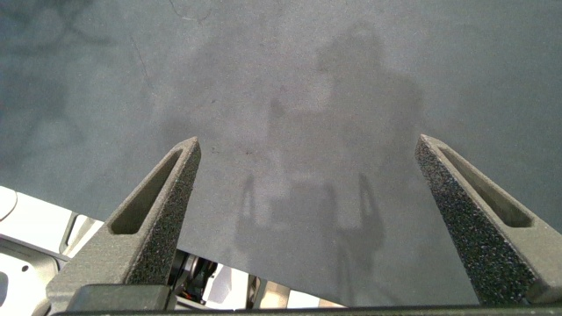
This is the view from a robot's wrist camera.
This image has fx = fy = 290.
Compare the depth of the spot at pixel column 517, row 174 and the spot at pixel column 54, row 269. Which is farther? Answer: the spot at pixel column 54, row 269
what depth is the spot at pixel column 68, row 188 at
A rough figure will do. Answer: about 27 cm
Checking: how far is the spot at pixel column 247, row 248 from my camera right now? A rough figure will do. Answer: about 25 cm
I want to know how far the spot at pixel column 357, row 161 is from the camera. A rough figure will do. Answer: about 25 cm
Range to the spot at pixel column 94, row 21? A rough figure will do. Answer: about 28 cm
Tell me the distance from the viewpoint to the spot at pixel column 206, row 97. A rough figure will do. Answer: about 26 cm
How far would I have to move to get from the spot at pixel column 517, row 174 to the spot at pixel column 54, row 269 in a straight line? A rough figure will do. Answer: about 48 cm
